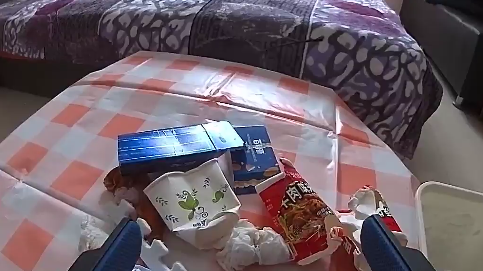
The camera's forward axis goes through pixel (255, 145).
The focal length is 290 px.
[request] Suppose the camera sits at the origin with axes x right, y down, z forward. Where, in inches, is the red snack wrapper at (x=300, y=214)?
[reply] [1.7, 2.6, 10.1]
